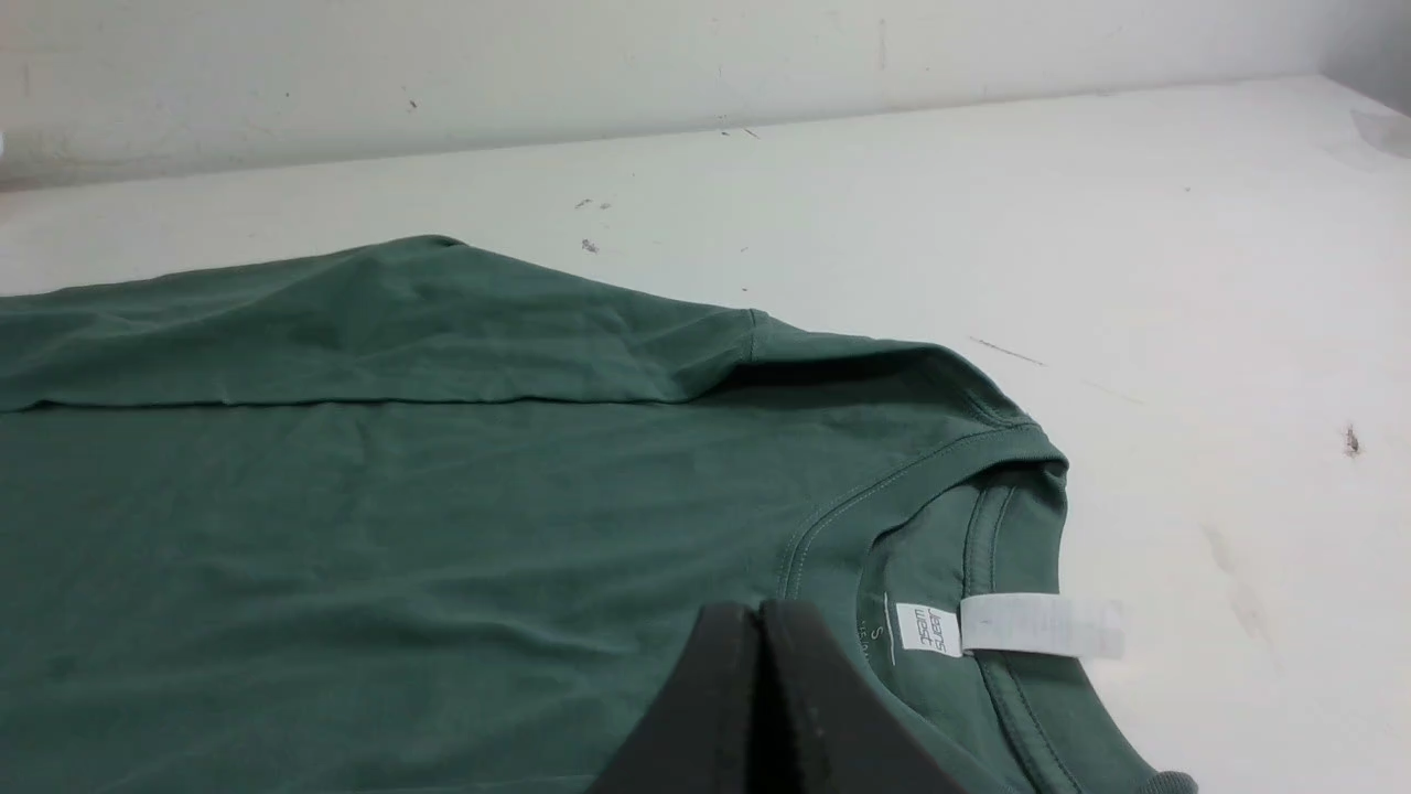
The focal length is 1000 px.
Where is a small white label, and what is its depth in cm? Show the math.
Location: (928, 630)
Edges: (899, 624), (959, 634)
Size in pixels = √((959 − 899)² + (634 − 624)²) = 61 px
Actual size ≈ 1.8 cm
Distance from the camera = focal length × actual size ÷ size in pixels = 1000 × 1.8 ÷ 61 = 29.5 cm
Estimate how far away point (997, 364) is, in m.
0.44
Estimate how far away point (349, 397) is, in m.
0.43
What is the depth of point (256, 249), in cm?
59.6
